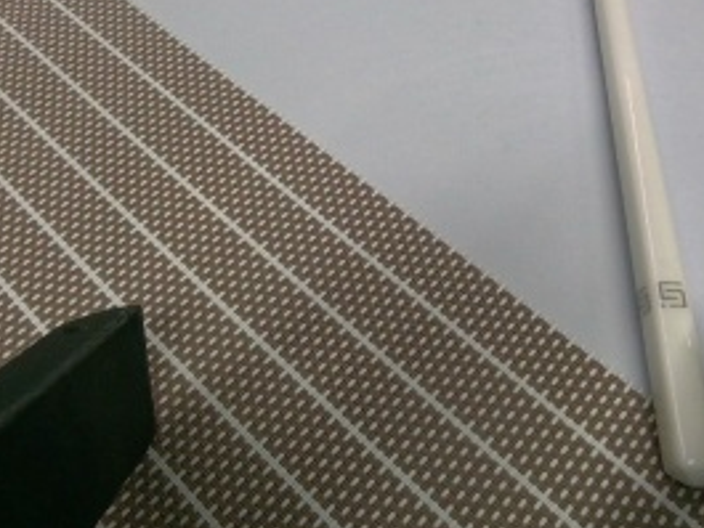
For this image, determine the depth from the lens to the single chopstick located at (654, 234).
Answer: It's 10.9 cm away.
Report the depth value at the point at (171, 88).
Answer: About 13.5 cm from the camera.
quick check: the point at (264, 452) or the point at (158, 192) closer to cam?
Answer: The point at (264, 452), by the look of it.
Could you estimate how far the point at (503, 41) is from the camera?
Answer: Somewhere near 13.8 cm.
